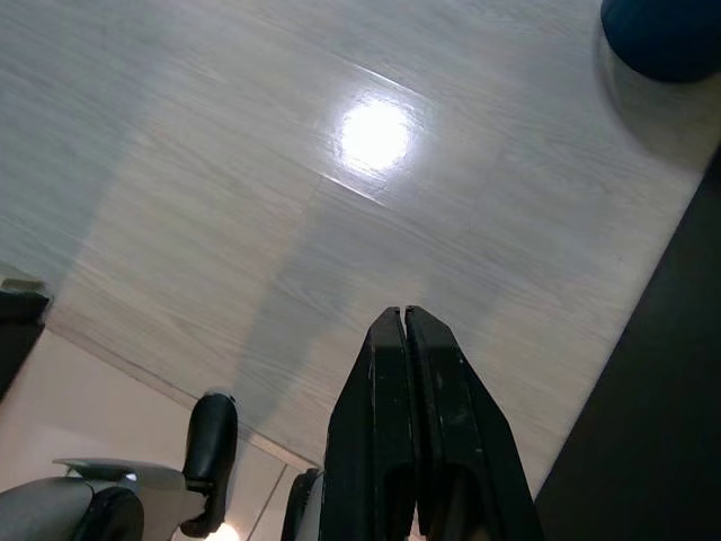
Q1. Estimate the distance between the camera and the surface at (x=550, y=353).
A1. 61.9 centimetres.

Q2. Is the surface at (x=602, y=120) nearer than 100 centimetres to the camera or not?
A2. Yes.

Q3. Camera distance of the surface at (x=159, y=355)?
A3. 64.0 centimetres.

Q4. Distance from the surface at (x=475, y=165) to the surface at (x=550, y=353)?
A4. 28.0 centimetres.

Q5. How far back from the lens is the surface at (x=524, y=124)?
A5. 64.8 centimetres.

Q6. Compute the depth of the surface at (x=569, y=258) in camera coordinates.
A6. 62.9 centimetres.

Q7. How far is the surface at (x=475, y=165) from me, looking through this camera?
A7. 64.5 centimetres.

